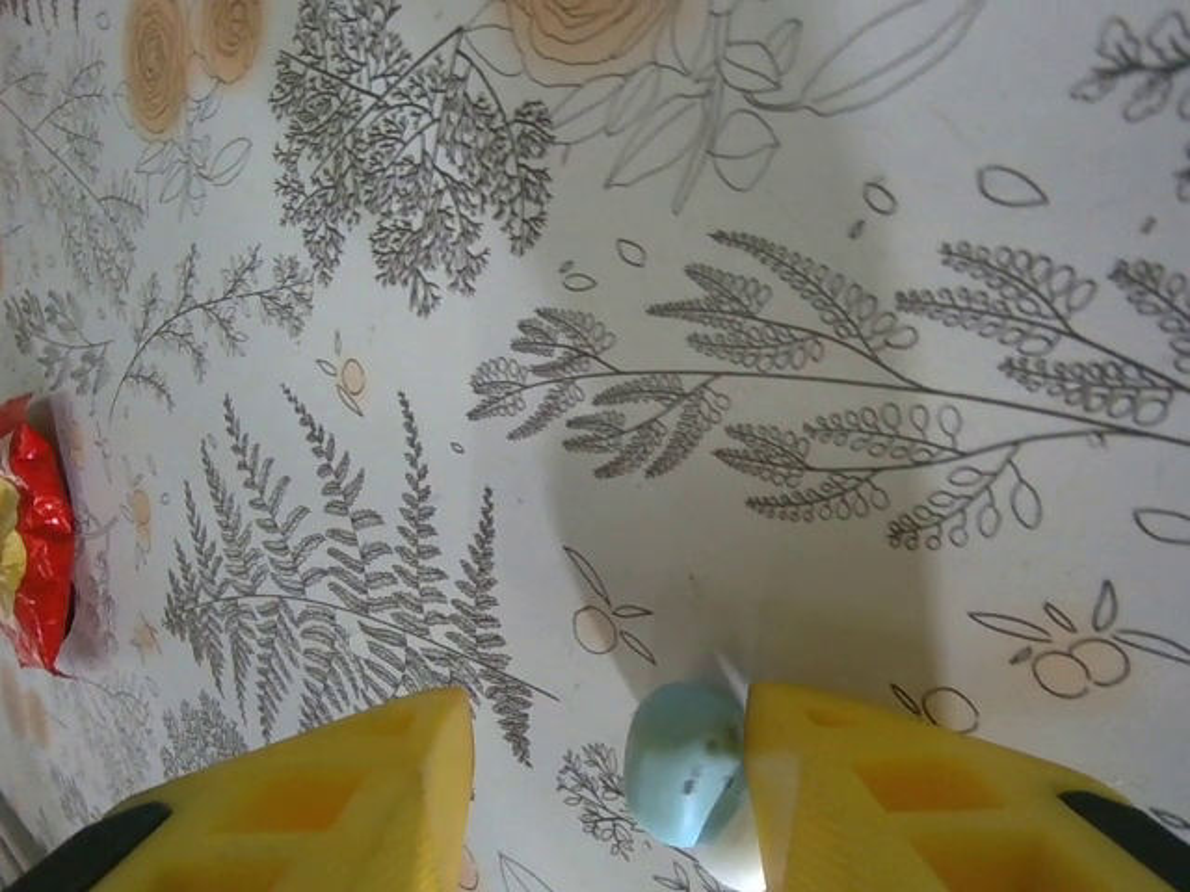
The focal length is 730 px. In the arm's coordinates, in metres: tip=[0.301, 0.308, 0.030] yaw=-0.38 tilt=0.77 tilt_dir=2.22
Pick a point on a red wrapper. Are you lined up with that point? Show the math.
Red wrapper: pixel (34, 564)
Where the gripper would land, going straight down: (662, 692)
Gap right in the picture ~ -0.256 m
Gap up in the picture ~ -0.013 m, ignoring height (the point only appears above the landing spot because of the viewpoint)
Picture right, in the arm's axes = (cos(yaw), sin(yaw)) = (cos(-0.38), sin(-0.38)) = (0.929, -0.371)
Picture up, in the arm's axes = (-sin(yaw), cos(yaw)) = (0.371, 0.929)
Move = gap right * picture right + gap up * picture up = -0.256 * (0.929, -0.371) + (-0.013) * (0.371, 0.929) = (-0.243, 0.083) m
Goal = tip + move = (0.301, 0.308) + (-0.243, 0.083) = (0.058, 0.391) m
Length of the move = sqrt((-0.243)**2 + 0.083**2) = 0.257 m
Lined up (within 0.02 m)? 0.257 >= 0.02, so no
